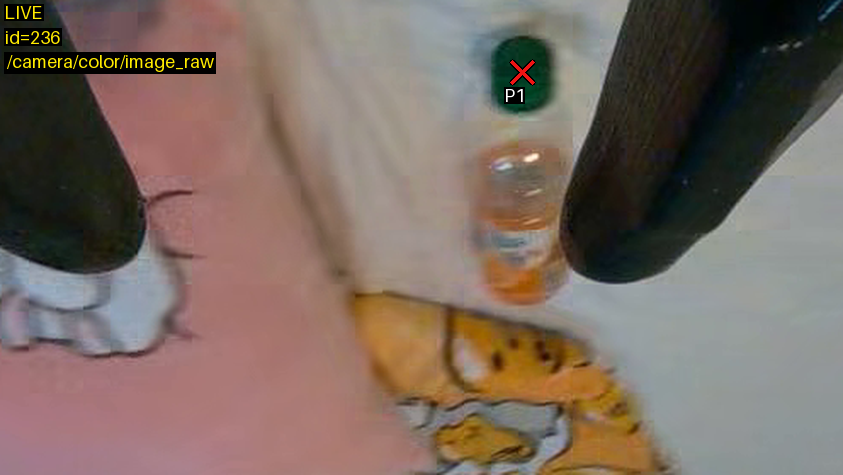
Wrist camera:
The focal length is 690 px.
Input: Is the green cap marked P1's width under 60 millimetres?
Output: Yes
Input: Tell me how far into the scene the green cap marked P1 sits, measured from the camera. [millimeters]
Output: 294 millimetres
